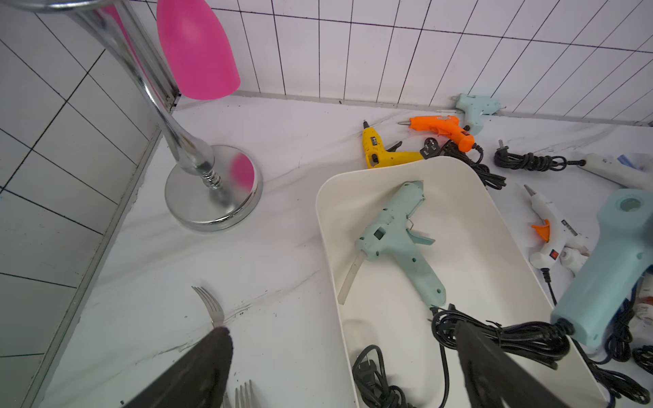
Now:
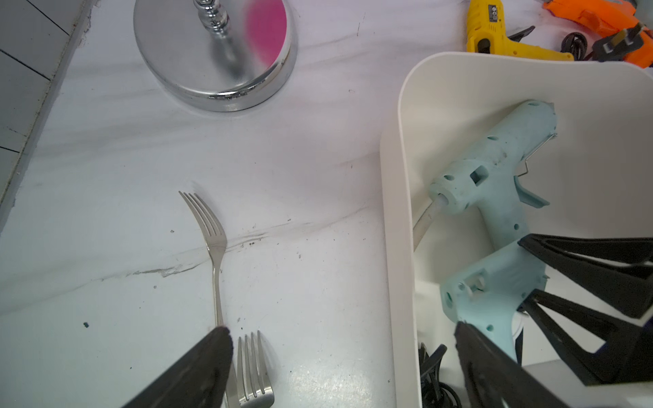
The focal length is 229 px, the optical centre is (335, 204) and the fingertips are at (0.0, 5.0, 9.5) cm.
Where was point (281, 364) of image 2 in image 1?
[269, 403]
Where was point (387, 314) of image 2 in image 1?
[343, 345]
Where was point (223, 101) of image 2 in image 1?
[219, 224]
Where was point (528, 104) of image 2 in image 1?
[404, 185]
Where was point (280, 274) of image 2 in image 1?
[262, 332]
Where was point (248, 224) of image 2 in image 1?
[238, 300]
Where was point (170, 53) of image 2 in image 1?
[185, 203]
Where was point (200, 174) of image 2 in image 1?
[204, 272]
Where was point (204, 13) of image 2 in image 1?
[206, 180]
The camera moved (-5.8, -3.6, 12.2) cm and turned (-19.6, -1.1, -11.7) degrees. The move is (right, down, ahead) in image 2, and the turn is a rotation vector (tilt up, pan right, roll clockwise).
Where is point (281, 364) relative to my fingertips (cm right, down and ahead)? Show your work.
Match in image 1: (269, 403)
Lens distortion: small
With the camera's turn undone = (269, 403) rotated by (19.6, 1.1, 11.7) degrees = (261, 281)
Parallax in y = 281 − 364 = -83 px
Pixels from centre = 281 − 204 = 77 px
Depth = (focal length × move down − pixels from centre × move ahead) / parallax = (229 × (-3.6) − 77 × 12.2) / (-83) = (-824.4 − 939.4) / (-83) = -1763.8 / (-83) = 21.3 cm
Right of the camera ≈ -5.0 cm
Down from the camera ≈ 14.1 cm
From the fingertips = (right, down, depth) − fingertips = (-5.0, 14.1, 21.3) − (0.0, 5.0, 9.5) = (-5.0, 9.1, 11.8) cm
Between the fingers? no
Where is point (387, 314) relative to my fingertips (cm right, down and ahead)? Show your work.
Match in image 1: (343, 345)
Lens distortion: small
With the camera's turn undone = (343, 345) rotated by (19.6, 1.1, 11.7) degrees = (328, 253)
Parallax in y = 253 − 314 = -61 px
Pixels from centre = 253 − 204 = 49 px
Depth = (focal length × move down − pixels from centre × move ahead) / parallax = (229 × (-3.6) − 49 × 12.2) / (-61) = (-824.4 − 597.8) / (-61) = -1422.2 / (-61) = 23.3 cm
Right of the camera ≈ 5.3 cm
Down from the camera ≈ 10.5 cm
From the fingertips = (right, down, depth) − fingertips = (5.3, 10.5, 23.3) − (0.0, 5.0, 9.5) = (5.3, 5.5, 13.8) cm
Between the fingers? no
